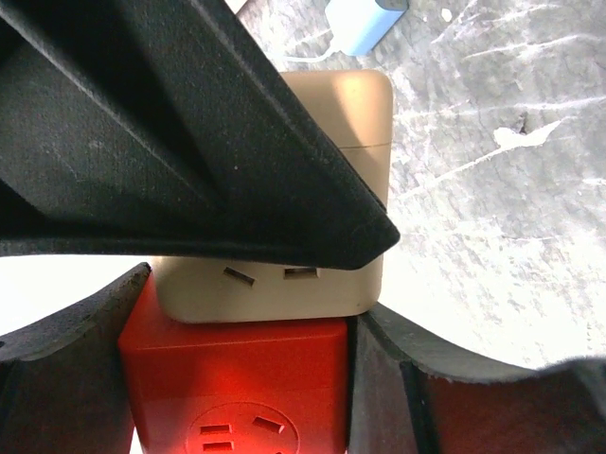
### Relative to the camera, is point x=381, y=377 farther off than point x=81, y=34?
Yes.

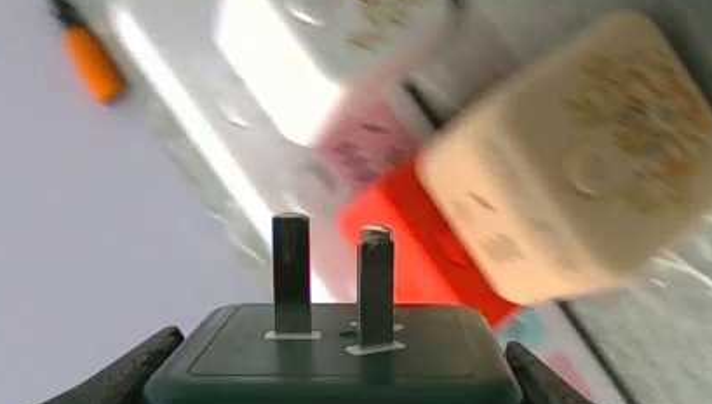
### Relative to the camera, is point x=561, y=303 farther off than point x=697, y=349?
Yes.

